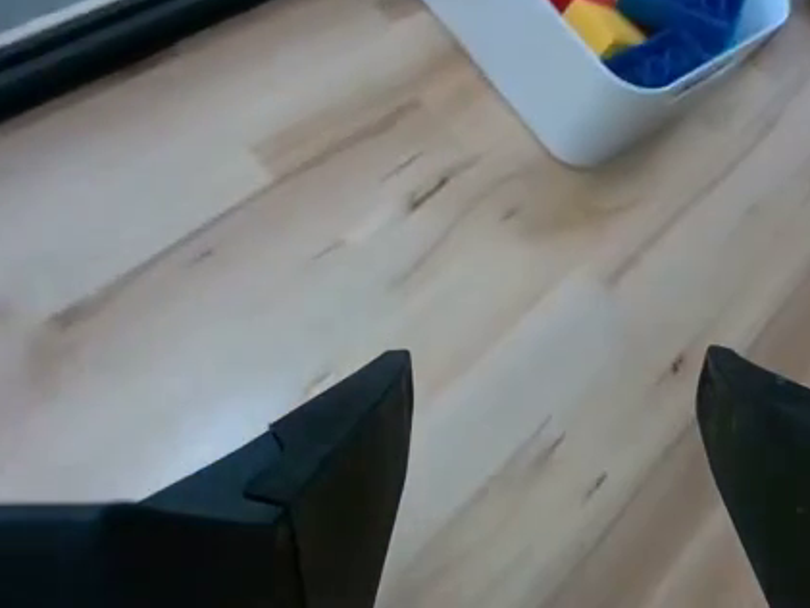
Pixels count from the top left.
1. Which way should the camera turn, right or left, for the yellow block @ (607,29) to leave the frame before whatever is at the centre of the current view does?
left
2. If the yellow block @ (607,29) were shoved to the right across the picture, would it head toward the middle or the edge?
the edge
